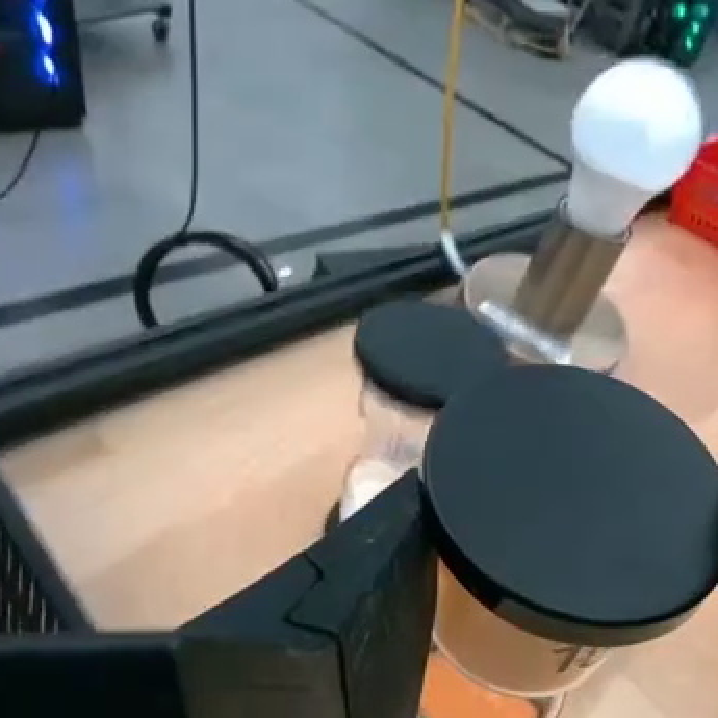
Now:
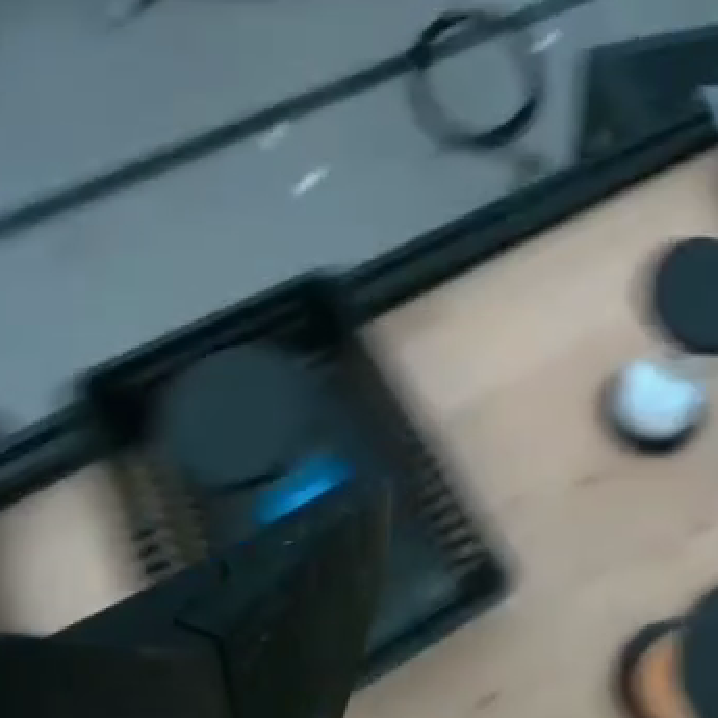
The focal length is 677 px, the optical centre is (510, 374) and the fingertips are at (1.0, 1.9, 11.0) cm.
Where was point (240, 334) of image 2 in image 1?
out of view
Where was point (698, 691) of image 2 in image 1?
out of view
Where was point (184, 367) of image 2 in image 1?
out of view
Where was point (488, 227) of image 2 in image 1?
[182, 341]
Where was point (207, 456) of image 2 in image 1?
out of view
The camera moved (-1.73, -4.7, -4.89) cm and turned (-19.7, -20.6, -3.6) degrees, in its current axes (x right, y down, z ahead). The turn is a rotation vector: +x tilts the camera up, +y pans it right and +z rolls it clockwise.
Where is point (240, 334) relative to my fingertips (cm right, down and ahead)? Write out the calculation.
Match in image 1: out of view, so can't triangulate
Depth ≈ 27.9 cm
Right of the camera = (x - centre x) * depth / focal length = (240 - 510) * 27.9 / 677 = -11.1 cm
Down from the camera = (y - centre y) * depth / focal length = (334 - 374) * 27.9 / 677 = -1.6 cm
Offset = (right, down, depth) - fingertips = (-11.1, -1.6, 27.9) - (1.0, 1.9, 11.0) = (-12.1, -3.5, 16.9) cm
Between the fingers? no
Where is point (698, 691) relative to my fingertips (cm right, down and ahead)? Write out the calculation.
Match in image 1: out of view, so can't triangulate
Depth ≈ 16.9 cm
Right of the camera = (x - centre x) * depth / focal length = (698 - 510) * 16.9 / 677 = 4.7 cm
Down from the camera = (y - centre y) * depth / focal length = (691 - 374) * 16.9 / 677 = 7.9 cm
Offset = (right, down, depth) - fingertips = (4.7, 7.9, 16.9) - (1.0, 1.9, 11.0) = (3.7, 6.0, 5.9) cm
Between the fingers? no
